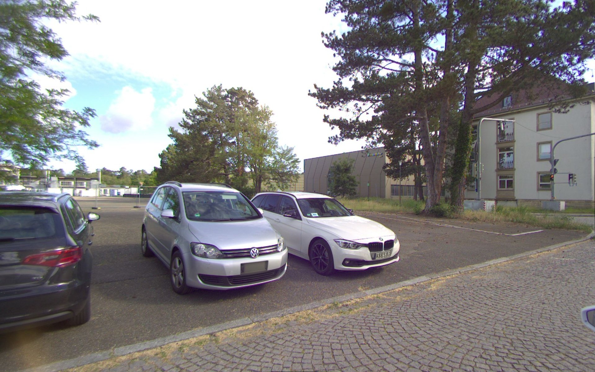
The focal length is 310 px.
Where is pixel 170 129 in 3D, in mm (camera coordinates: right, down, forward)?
(-19262, -8361, 45418)

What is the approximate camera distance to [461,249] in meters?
8.14

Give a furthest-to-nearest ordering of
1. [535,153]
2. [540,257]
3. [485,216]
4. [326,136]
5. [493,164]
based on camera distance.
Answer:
[493,164], [535,153], [326,136], [485,216], [540,257]

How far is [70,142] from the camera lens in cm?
1244

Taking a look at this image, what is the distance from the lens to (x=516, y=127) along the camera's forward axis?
1538 inches

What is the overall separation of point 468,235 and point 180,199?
9.44m

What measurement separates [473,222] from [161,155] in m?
71.4

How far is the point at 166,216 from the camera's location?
5.13 meters

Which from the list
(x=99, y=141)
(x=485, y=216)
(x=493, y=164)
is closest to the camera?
(x=99, y=141)

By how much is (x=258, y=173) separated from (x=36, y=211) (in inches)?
1762

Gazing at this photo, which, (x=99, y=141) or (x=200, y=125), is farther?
(x=200, y=125)

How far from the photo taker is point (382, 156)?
57.5 metres

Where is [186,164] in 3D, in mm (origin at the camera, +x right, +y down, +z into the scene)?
(-17059, -3434, 46067)

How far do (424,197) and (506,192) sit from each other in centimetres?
2857

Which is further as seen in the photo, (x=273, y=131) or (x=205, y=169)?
(x=205, y=169)

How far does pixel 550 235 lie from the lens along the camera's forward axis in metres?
10.9

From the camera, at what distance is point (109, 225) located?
1046 centimetres

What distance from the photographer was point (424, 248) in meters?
8.07

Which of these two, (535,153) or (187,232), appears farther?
(535,153)

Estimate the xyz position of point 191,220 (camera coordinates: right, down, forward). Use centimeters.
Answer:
(-164, 47, 464)

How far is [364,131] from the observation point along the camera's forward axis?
14.9 meters

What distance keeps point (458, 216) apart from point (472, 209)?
2.57 meters

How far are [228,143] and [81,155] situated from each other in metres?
34.9
